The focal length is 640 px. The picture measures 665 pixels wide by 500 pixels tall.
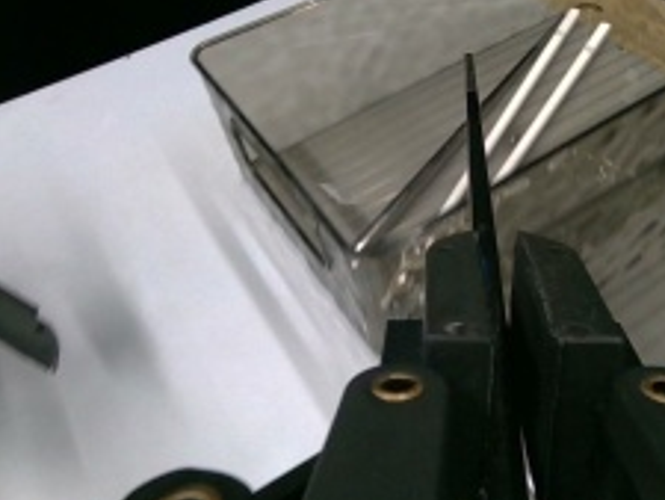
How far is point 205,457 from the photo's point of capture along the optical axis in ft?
0.857

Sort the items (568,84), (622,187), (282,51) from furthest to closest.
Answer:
(568,84), (282,51), (622,187)

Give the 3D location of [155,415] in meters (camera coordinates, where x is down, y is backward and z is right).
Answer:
(0.068, -0.278, -0.071)

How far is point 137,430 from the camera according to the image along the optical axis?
0.275 metres

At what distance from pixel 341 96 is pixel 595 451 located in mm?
310

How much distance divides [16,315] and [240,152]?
117mm

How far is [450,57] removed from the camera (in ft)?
1.244

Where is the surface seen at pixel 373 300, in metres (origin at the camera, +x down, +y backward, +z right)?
(0.018, -0.229, 0.015)

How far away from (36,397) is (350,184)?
170 millimetres

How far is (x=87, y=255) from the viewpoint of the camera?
1.123 ft

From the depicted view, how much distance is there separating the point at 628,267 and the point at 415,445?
0.236m

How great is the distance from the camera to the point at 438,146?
1.126 feet

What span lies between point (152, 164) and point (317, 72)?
10.9 cm

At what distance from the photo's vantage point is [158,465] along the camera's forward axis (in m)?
0.263

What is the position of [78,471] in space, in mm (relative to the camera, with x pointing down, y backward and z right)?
(86, -269, -97)

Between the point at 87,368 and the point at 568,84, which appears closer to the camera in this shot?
the point at 87,368

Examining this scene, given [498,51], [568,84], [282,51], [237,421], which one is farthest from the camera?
[498,51]

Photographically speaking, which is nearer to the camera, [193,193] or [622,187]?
[622,187]

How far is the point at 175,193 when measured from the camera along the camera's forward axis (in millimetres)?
360

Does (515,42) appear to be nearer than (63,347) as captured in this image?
No

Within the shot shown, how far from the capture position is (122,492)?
0.260 meters

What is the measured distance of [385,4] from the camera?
0.335 metres

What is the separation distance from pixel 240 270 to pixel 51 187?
0.134 m
